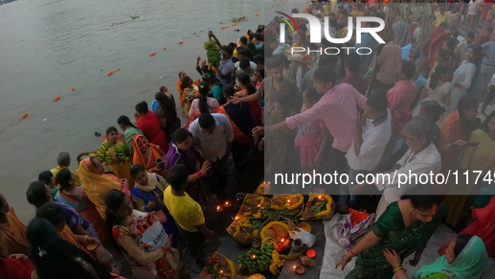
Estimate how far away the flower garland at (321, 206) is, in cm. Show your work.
Endpoints: (308, 202), (333, 202)
True span ≈ 20.2 cm
Apparent span = 333 - 308 = 25 px
Focal length ≈ 340 px
Depth = focal length * true span / apparent span = 340 * 20.2 / 25 = 274.7 cm
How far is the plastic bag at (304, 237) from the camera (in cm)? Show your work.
Endpoints: (290, 231), (314, 243)
True span ≈ 20.9 cm
Apparent span = sqrt((314 - 290)^2 + (243 - 231)^2) = 27 px
Depth = focal length * true span / apparent span = 340 * 20.9 / 27 = 263.2 cm
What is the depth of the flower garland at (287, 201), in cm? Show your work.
Endpoints: (270, 203), (303, 201)
True span ≈ 29.2 cm
Apparent span = sqrt((303 - 270)^2 + (203 - 201)^2) = 33 px
Depth = focal length * true span / apparent span = 340 * 29.2 / 33 = 300.8 cm
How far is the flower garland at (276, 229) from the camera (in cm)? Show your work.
Endpoints: (260, 232), (288, 228)
True span ≈ 23.3 cm
Apparent span = sqrt((288 - 260)^2 + (232 - 228)^2) = 28 px
Depth = focal length * true span / apparent span = 340 * 23.3 / 28 = 282.9 cm
